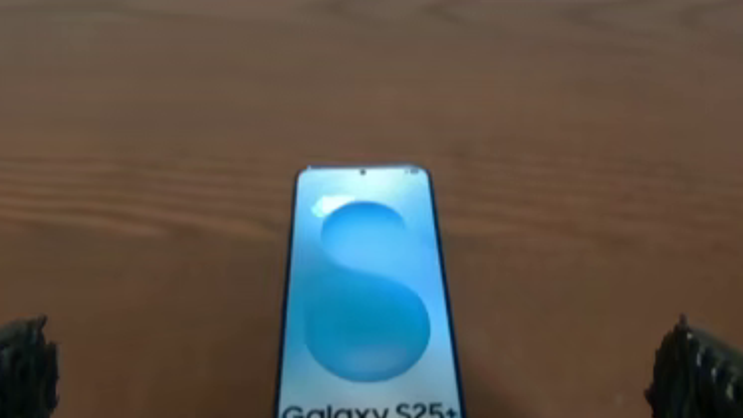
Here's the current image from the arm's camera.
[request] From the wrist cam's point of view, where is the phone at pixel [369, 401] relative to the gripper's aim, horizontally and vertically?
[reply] 4mm right; 136mm down
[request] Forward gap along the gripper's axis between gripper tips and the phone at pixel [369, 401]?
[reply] 111mm
